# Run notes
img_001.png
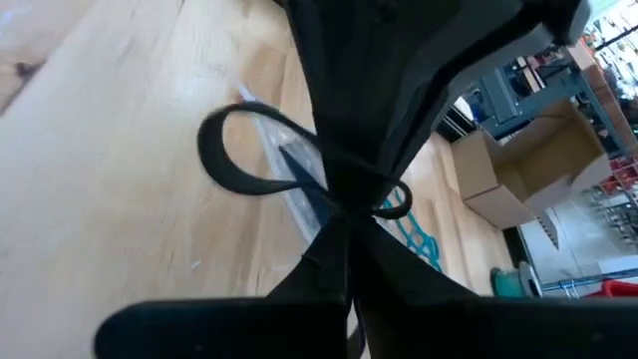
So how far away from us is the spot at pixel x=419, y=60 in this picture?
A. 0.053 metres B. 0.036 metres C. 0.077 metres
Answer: C
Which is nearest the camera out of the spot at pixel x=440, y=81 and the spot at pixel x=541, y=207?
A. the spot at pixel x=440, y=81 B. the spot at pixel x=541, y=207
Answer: A
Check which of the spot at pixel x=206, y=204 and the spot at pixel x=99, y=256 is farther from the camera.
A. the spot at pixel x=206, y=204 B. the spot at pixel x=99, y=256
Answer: A
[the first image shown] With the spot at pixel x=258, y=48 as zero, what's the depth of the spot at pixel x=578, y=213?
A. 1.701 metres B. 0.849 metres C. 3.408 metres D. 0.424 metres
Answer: C
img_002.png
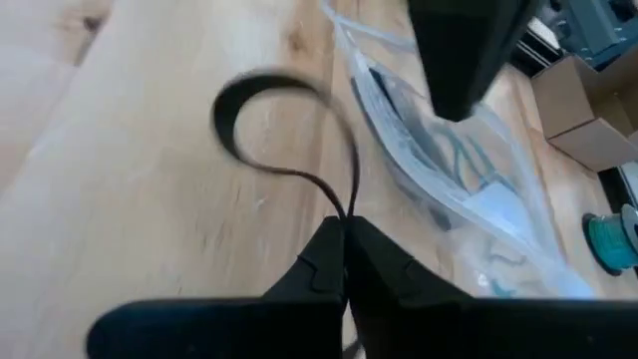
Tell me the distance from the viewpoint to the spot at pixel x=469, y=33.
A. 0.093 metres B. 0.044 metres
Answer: A
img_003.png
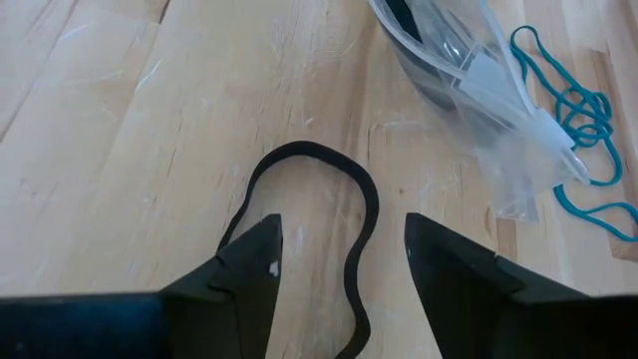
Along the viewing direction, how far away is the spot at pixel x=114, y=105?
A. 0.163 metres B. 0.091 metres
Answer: A
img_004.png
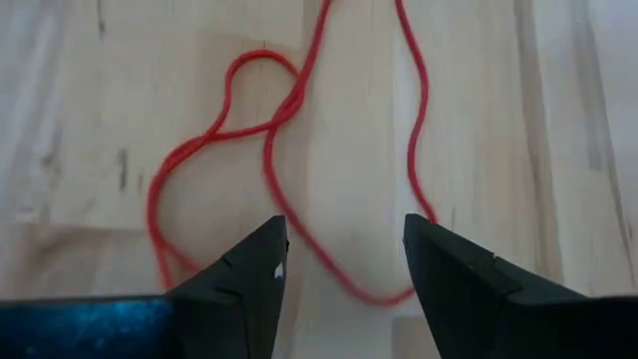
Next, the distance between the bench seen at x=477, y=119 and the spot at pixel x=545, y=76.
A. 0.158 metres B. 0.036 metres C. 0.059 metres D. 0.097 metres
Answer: C
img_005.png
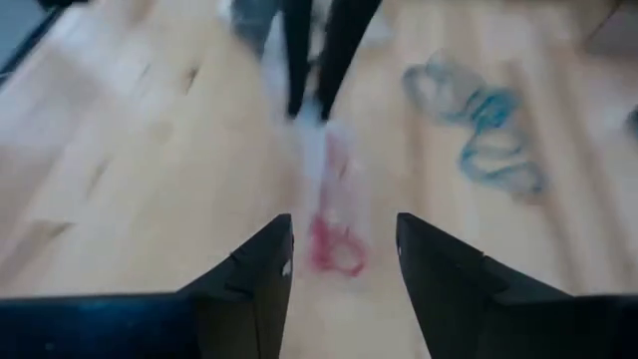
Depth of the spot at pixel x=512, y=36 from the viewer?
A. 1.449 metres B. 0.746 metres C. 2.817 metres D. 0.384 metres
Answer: D
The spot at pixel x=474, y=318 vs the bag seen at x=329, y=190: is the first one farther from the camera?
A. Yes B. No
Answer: B
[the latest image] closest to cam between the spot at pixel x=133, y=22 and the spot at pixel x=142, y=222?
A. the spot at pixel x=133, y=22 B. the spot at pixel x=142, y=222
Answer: B
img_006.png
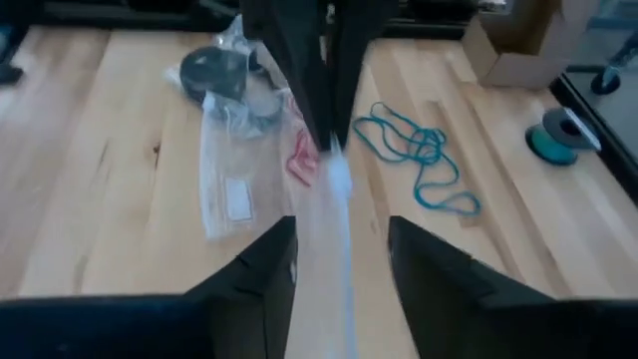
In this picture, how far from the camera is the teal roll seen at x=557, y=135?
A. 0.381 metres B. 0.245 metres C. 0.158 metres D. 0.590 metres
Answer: A
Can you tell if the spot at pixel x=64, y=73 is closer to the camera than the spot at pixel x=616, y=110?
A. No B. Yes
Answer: B
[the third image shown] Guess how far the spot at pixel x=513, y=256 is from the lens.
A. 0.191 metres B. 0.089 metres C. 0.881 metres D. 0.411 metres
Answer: A
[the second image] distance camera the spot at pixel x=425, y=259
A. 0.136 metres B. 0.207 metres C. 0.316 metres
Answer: B
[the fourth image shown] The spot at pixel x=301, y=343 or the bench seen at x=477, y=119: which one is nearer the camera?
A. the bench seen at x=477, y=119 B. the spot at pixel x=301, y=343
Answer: B
